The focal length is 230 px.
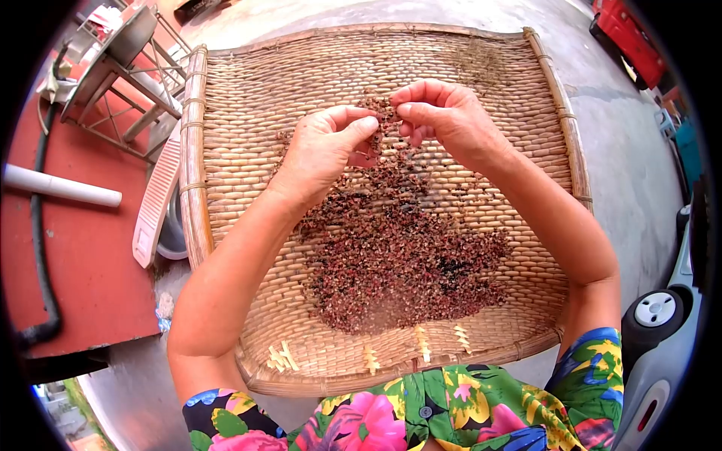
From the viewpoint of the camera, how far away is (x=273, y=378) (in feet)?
0.86

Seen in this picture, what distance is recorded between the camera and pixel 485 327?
1.069ft

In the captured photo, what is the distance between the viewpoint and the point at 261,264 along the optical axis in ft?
0.65

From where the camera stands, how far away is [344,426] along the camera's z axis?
0.611 ft

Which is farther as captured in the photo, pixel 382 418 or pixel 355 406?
pixel 355 406

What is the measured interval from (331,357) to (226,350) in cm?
18.7

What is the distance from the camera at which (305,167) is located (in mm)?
179

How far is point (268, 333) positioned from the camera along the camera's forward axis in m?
0.31

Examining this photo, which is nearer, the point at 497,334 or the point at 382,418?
the point at 382,418

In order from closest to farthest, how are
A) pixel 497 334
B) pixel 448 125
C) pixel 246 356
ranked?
pixel 448 125 → pixel 246 356 → pixel 497 334

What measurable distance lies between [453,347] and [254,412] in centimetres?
27.4

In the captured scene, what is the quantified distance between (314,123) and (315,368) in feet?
1.10

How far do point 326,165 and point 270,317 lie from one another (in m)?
0.25

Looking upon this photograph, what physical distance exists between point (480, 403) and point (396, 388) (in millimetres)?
101

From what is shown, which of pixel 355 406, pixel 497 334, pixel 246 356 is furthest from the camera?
pixel 497 334

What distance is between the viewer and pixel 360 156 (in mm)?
238

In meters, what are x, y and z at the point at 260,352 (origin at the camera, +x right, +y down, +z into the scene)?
(-0.141, 0.175, 0.294)

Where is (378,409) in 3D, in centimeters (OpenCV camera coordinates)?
(2.4, 18.8, 19.7)

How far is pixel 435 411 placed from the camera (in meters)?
0.19

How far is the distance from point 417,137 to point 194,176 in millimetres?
267

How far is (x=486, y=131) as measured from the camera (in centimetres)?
16.2

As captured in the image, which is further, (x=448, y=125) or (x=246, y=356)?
(x=246, y=356)

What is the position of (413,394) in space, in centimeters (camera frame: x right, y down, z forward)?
(6.6, 18.2, 21.3)
